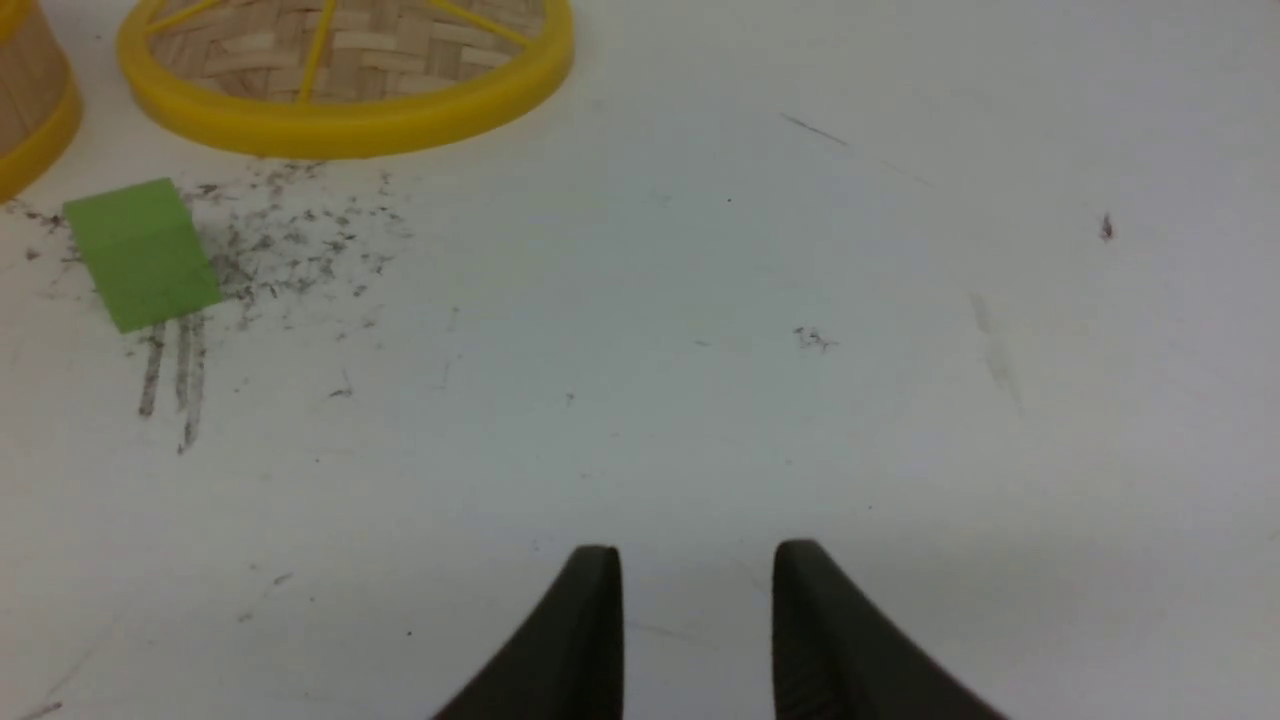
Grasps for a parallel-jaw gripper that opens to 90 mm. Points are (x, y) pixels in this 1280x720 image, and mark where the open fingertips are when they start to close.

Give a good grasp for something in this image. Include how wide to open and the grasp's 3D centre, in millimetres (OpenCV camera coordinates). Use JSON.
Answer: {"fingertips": [[64, 301], [237, 250]], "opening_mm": 57, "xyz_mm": [-177, -35, 319]}

